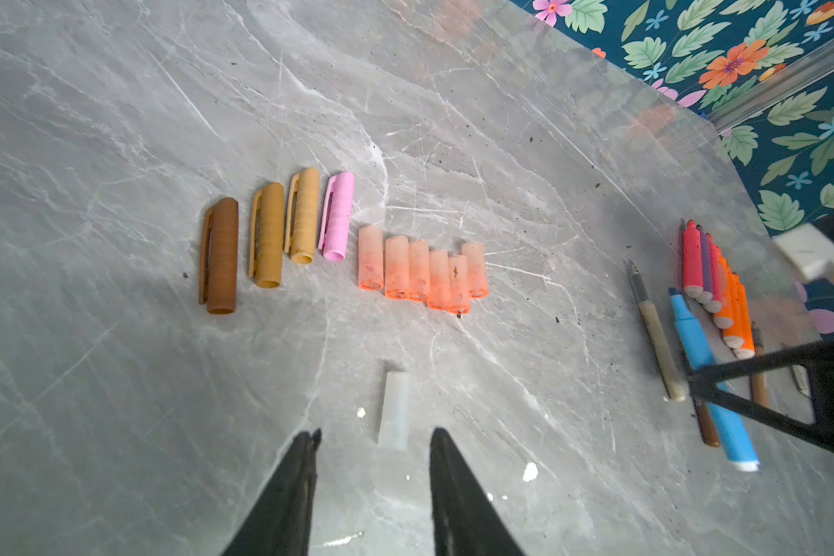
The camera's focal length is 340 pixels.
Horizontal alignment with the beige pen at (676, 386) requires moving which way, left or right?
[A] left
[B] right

B

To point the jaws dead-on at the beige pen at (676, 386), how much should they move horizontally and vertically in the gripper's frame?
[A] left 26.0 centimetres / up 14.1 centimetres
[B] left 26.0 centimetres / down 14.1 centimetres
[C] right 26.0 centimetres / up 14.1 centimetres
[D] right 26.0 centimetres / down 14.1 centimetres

D

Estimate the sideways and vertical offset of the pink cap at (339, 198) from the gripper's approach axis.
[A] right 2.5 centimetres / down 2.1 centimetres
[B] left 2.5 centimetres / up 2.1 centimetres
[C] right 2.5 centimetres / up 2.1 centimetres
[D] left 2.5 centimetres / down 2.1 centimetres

B

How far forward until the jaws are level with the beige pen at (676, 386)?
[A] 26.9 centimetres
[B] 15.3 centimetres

B

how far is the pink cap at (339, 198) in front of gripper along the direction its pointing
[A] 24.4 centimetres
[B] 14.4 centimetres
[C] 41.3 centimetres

B

